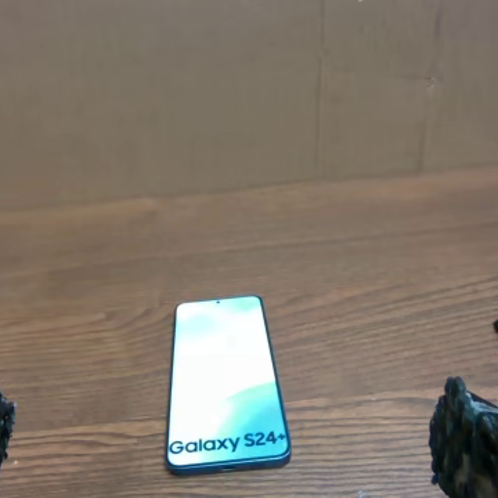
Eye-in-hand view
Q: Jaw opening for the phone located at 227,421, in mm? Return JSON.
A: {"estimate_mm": 73}
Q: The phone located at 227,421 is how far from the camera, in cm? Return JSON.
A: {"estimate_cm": 28.1}
